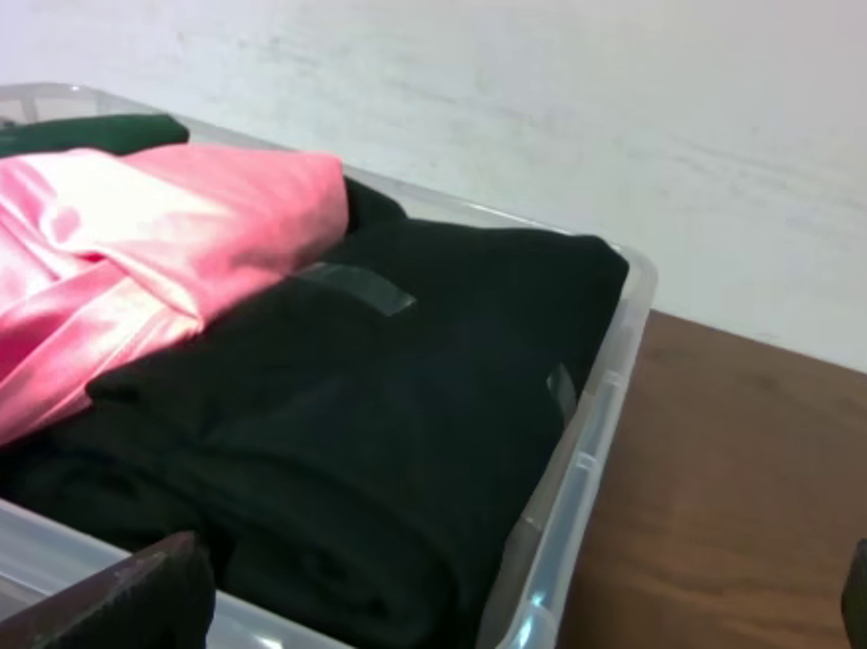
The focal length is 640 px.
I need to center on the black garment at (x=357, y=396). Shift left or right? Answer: left
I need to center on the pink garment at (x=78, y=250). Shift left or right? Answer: left
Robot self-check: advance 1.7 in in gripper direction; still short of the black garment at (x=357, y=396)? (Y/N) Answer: Y
